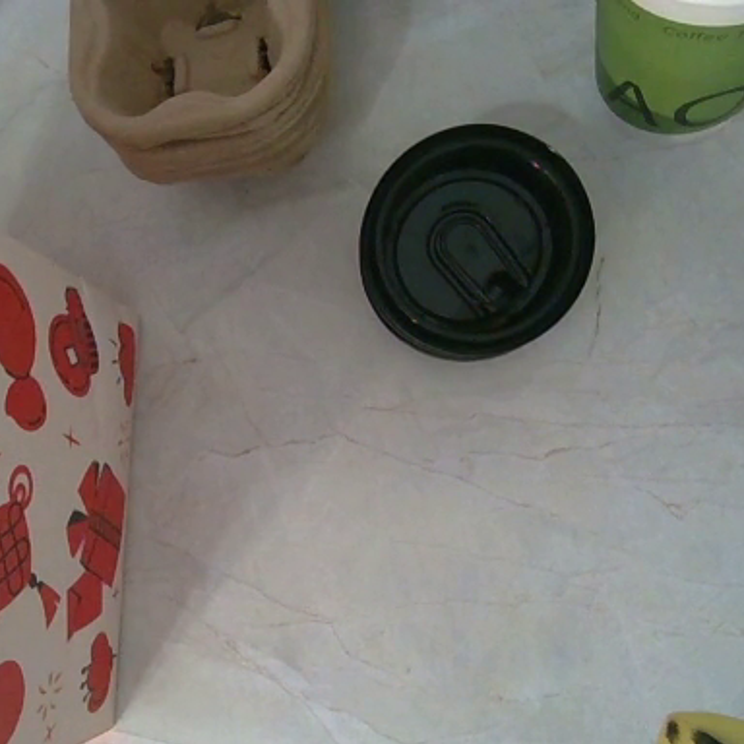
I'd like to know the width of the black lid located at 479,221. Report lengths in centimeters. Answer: Close to 9.1 cm.
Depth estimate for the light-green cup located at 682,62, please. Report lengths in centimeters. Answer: Somewhere near 25.7 cm.
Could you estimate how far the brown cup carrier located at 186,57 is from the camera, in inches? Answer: The depth is 13.8 in.
